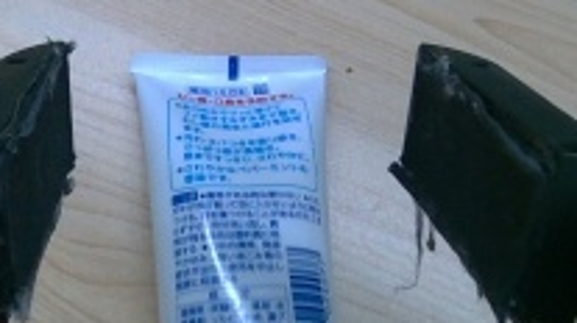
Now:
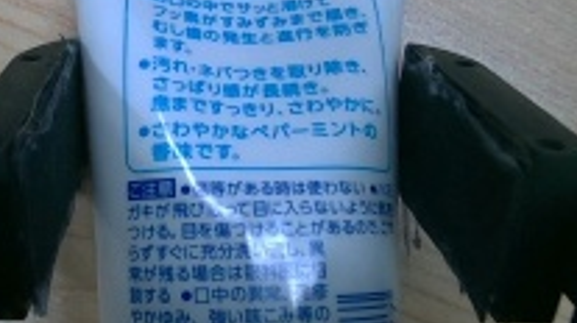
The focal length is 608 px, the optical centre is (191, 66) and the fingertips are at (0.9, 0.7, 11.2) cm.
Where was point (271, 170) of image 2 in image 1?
[248, 186]
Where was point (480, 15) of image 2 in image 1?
[378, 118]
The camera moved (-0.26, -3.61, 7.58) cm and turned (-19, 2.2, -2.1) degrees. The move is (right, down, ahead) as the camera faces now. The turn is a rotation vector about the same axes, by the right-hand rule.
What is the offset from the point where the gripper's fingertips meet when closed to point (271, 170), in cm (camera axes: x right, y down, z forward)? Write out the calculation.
In image 1: (248, 186)
Lens distortion: small
With the camera's turn undone = (248, 186) rotated by (19, -2.2, 2.1) degrees = (223, -16)
Parallax in y = -16 - 170 = -186 px
Pixels from centre = -16 - 66 = -82 px
Depth = (focal length * move down - pixels from centre * move ahead) / parallax = (608 * (-3.61) - (-82) * 7.58) / (-186) = (-2194.88 - (-621.56)) / (-186) = -1573.32 / (-186) = 8.5 cm
Right of the camera = (x - centre x) * depth / focal length = (271 - 191) * 8.5 / 608 = 1.1 cm
Down from the camera = (y - centre y) * depth / focal length = (170 - 66) * 8.5 / 608 = 1.5 cm
From the fingertips = (right, down, depth) - fingertips = (1.1, 1.5, 8.5) - (0.9, 0.7, 11.2) = (0.2, 0.8, -2.7) cm
Would the fingertips close on that exact spot? maybe
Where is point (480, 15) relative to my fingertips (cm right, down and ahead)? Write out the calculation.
In image 1: (378, 118)
Lens distortion: small
With the camera's turn undone = (378, 118) rotated by (19, -2.2, 2.1) degrees = (359, -80)
Parallax in x = 359 - 480 = -121 px
Pixels from centre = 359 - 191 = 168 px
Depth = (focal length * move right - pixels from centre * move ahead) / parallax = (608 * (-0.26) - 168 * 7.58) / (-121) = (-158.08 - 1273.44) / (-121) = -1431.52 / (-121) = 11.8 cm
Right of the camera = (x - centre x) * depth / focal length = (480 - 191) * 11.8 / 608 = 5.6 cm
Down from the camera = (y - centre y) * depth / focal length = (15 - 66) * 11.8 / 608 = -1.0 cm
From the fingertips = (right, down, depth) - fingertips = (5.6, -1.0, 11.8) - (0.9, 0.7, 11.2) = (4.7, -1.7, 0.6) cm
Would the fingertips close on that exact spot? maybe
